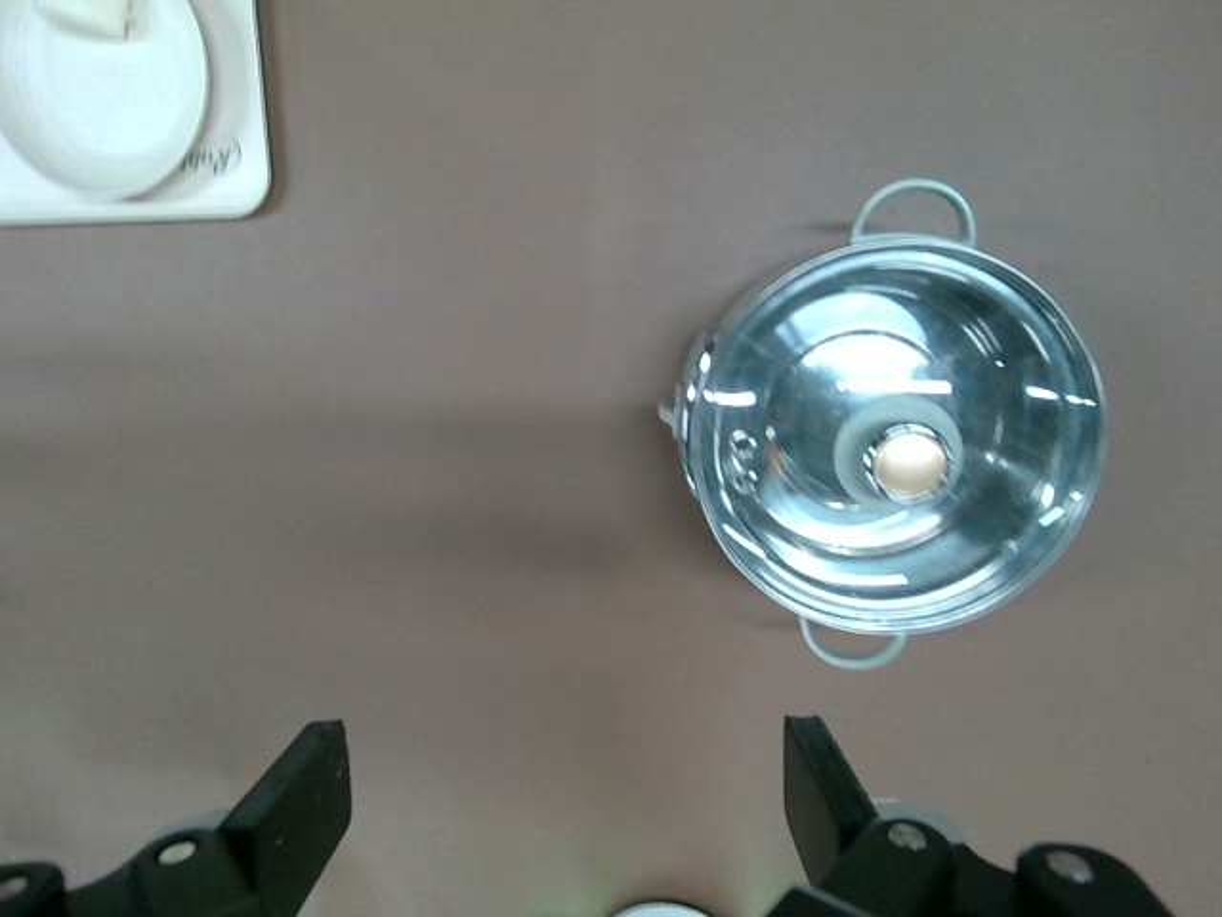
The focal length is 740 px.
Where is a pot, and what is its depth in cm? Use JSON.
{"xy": [884, 421], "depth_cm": 40.3}
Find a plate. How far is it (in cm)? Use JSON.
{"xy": [104, 115], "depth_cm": 60.6}
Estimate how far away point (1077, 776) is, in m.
0.60
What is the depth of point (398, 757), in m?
0.69
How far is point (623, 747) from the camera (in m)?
0.66
